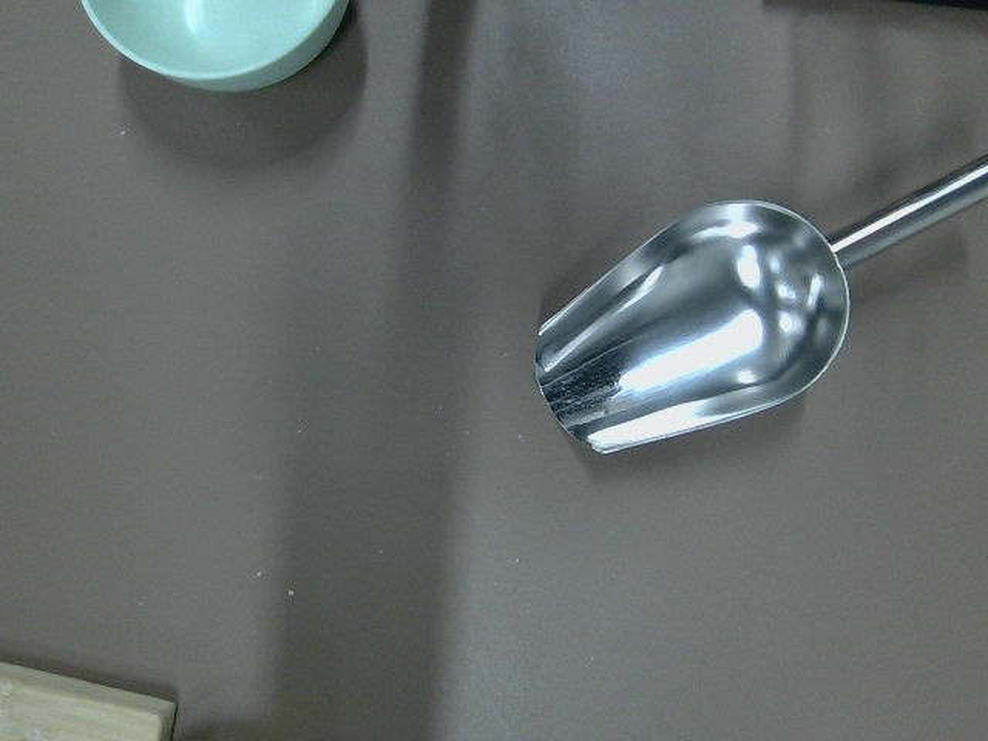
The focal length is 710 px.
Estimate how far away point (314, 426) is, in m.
0.373
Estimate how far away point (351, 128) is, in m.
0.380
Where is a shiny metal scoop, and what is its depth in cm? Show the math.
Location: (718, 320)
Edge pixels: (739, 201), (802, 390)
Span in pixels = √((802 - 739)² + (390 - 201)²) = 199 px
Actual span ≈ 9.2 cm
Depth = focal length × actual span / span in pixels = 710 × 9.2 / 199 = 32.8 cm
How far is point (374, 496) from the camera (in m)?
0.370
